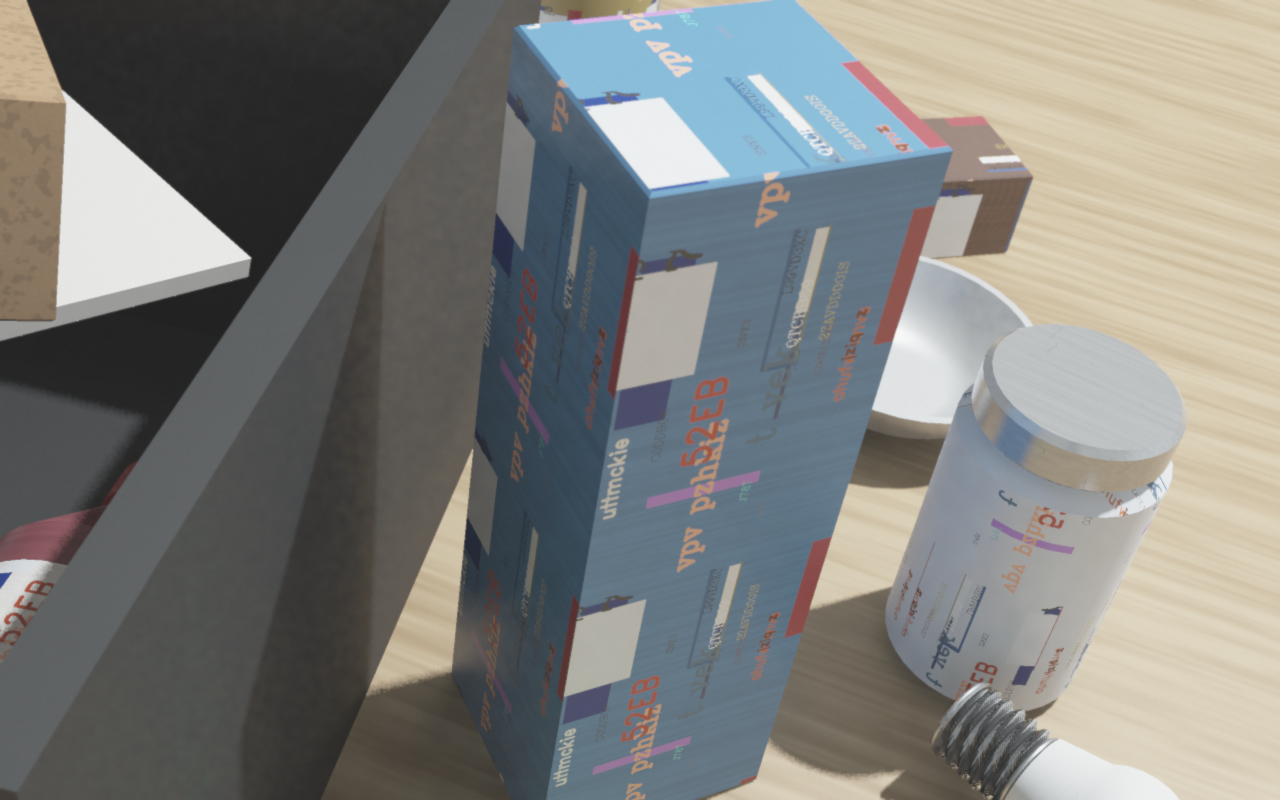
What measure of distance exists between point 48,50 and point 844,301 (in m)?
0.291

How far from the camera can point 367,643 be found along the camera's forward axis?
0.430 metres

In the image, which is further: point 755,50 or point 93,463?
point 93,463

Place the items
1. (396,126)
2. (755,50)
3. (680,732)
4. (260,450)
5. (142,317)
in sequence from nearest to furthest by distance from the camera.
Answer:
(260,450) < (755,50) < (396,126) < (680,732) < (142,317)

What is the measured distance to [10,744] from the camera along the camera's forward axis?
221mm

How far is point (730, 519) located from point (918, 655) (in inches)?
5.41

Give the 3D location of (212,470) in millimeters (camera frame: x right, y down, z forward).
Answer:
(-72, 12, 266)

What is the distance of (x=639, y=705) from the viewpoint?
0.389 m

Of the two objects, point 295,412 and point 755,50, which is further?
point 755,50

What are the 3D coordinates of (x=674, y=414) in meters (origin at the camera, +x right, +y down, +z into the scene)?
(0.007, 0.003, 0.323)

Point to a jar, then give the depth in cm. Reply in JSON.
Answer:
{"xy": [1034, 512], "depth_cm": 41.6}

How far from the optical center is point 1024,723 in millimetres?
430

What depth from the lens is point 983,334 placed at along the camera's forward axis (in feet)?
1.938

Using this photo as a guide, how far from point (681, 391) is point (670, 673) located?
96mm

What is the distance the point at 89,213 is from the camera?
15.26 inches

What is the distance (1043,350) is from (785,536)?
10.8 centimetres

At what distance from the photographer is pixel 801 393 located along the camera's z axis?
13.26 inches

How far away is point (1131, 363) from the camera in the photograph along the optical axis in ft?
1.419
